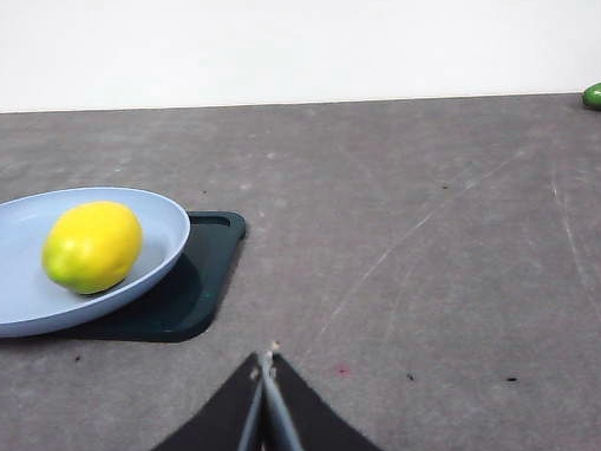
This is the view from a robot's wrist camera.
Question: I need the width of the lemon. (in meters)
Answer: Maybe 0.056 metres.

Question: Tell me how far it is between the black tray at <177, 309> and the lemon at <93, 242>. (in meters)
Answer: My estimate is 0.069 metres.

